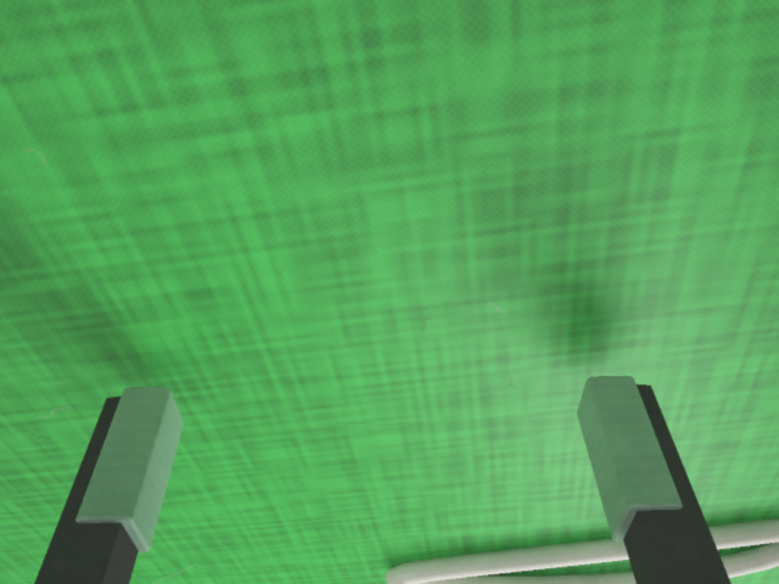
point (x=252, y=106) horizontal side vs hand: left
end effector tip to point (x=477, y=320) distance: 2.9 cm
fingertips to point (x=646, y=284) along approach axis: 0.8 cm
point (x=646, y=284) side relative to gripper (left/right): right
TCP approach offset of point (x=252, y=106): 0.7 cm
